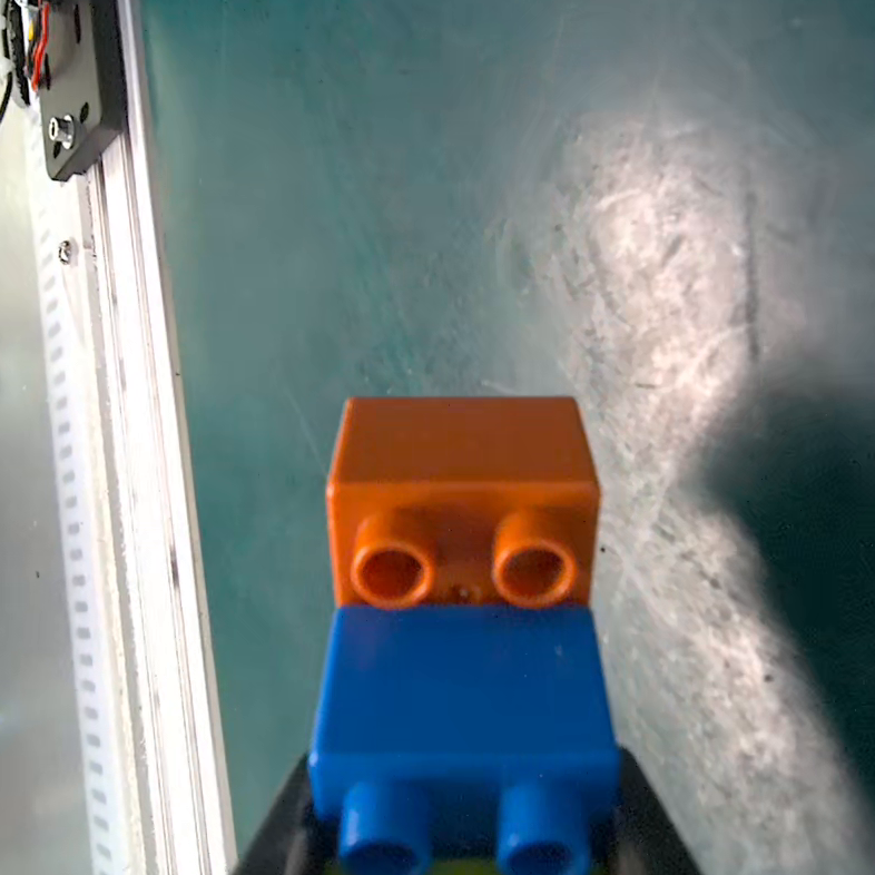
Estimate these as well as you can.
the orange brick at (465, 498), width
Use millimetres. Tell me briefly.
Looks like 31 millimeters.

i need the depth for the orange brick at (465, 498)
Use millimetres. Tell me briefly.
Close to 85 millimeters.

